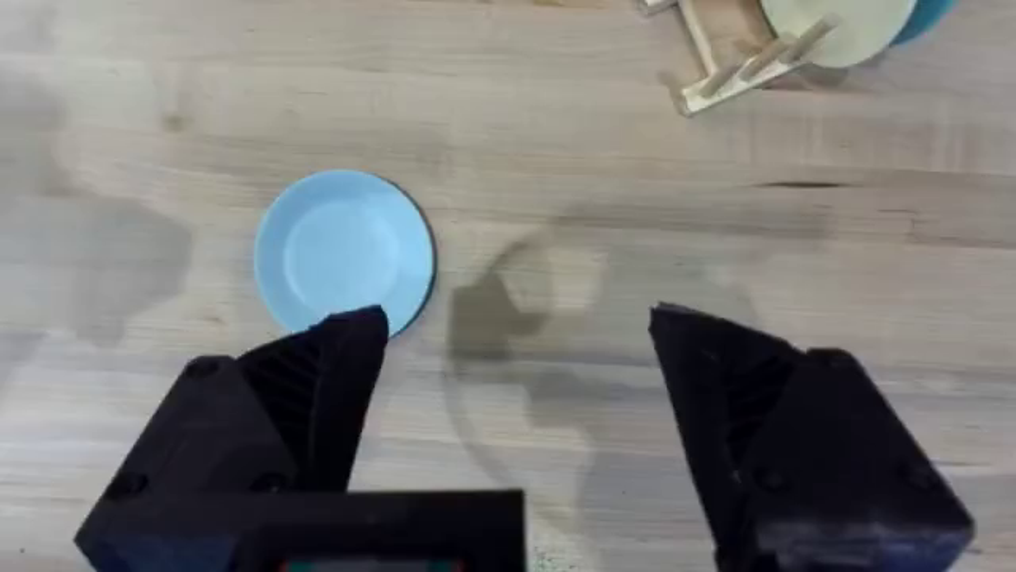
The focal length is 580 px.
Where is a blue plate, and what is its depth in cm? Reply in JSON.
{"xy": [345, 253], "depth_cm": 37.3}
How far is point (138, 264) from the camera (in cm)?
38.2
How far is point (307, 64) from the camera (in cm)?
37.2
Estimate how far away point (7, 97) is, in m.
0.380
